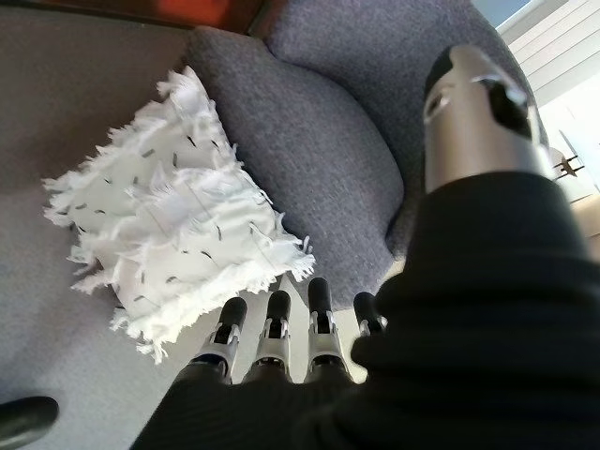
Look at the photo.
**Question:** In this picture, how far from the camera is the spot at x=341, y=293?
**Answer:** 534 mm

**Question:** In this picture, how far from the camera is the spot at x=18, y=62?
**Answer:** 655 mm

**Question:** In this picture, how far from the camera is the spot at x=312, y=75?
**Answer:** 732 mm

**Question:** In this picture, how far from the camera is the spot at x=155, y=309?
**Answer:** 523 mm

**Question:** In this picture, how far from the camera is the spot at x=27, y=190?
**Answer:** 568 mm

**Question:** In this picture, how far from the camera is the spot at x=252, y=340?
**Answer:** 751 mm

